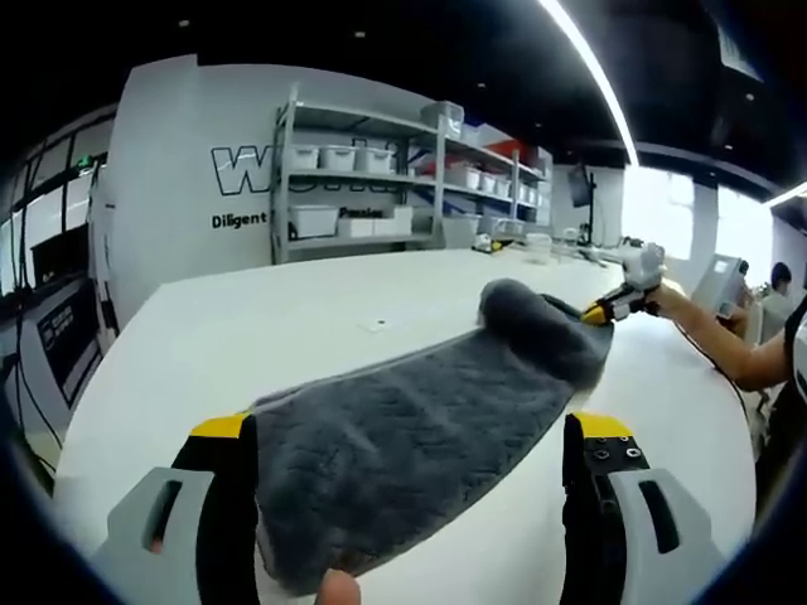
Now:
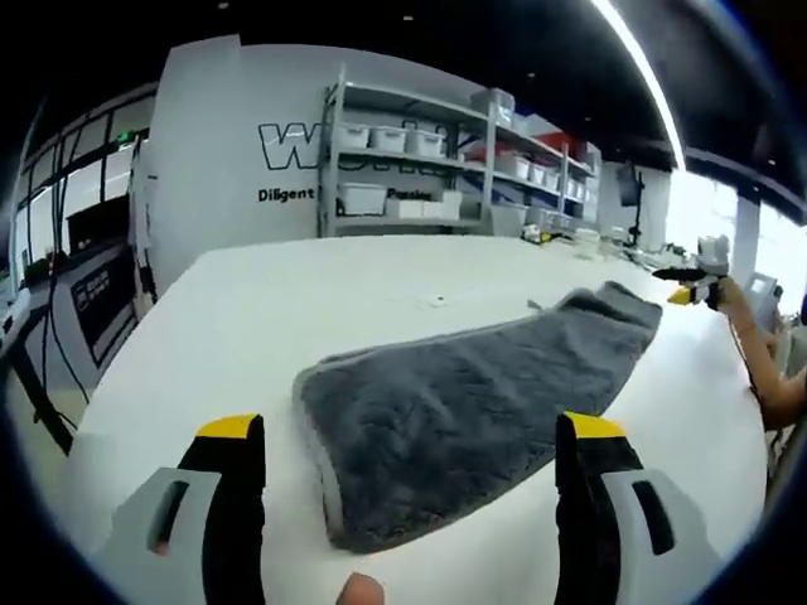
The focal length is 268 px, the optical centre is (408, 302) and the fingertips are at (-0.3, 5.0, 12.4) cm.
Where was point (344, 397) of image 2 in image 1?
[274, 440]
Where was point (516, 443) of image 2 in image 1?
[451, 474]
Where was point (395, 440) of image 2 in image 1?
[322, 484]
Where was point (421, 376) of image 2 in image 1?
[349, 412]
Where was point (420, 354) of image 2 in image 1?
[347, 389]
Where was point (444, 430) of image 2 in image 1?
[373, 468]
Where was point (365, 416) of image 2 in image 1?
[291, 461]
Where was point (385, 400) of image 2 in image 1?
[310, 442]
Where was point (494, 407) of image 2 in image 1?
[427, 439]
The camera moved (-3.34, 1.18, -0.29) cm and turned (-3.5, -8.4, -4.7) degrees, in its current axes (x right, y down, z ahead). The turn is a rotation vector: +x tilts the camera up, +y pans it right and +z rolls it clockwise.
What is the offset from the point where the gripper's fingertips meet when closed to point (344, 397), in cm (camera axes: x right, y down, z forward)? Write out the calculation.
Same point in image 1: (274, 440)
Lens distortion: too large to triangulate
Estimated depth ≈ 18.0 cm
Right of the camera ≈ -4.6 cm
Down from the camera ≈ 6.8 cm
Offset = (right, down, depth) - fingertips = (-4.6, 6.8, 18.0) - (-0.3, 5.0, 12.4) = (-4.3, 1.8, 5.6) cm
Would the fingertips close on that exact spot? no
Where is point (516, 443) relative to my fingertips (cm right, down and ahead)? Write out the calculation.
Same point in image 1: (451, 474)
Lens distortion: too large to triangulate
Estimated depth ≈ 15.1 cm
Right of the camera ≈ 7.2 cm
Down from the camera ≈ 9.5 cm
Offset = (right, down, depth) - fingertips = (7.2, 9.5, 15.1) - (-0.3, 5.0, 12.4) = (7.5, 4.5, 2.7) cm
Would the fingertips close on that exact spot? no
